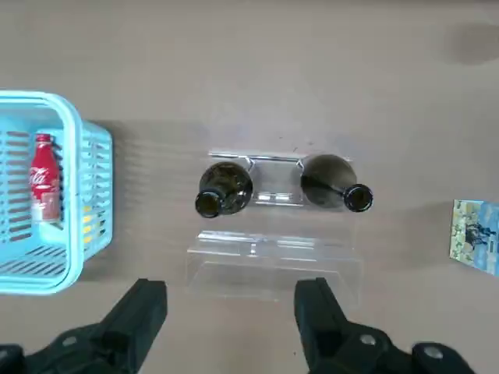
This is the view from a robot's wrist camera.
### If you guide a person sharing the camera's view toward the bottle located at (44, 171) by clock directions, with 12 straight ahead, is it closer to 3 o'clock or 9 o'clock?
9 o'clock

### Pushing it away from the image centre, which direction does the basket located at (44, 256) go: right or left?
left

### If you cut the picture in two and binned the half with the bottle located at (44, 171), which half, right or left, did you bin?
left

